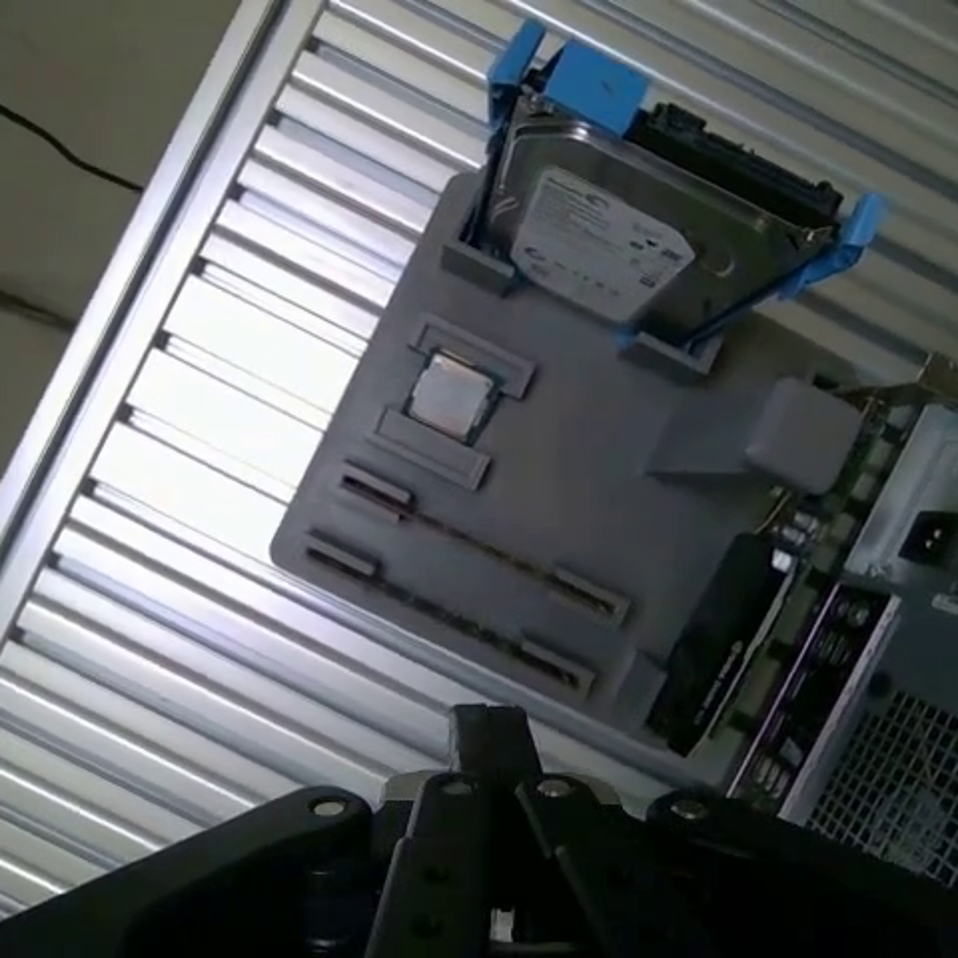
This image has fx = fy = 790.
[request] Quick check: the small square chip wider than 50 mm? (yes/no)
[reply] no
[request] Who's closer to the camera, the grey holder or the hard drive?
[reply] hard drive
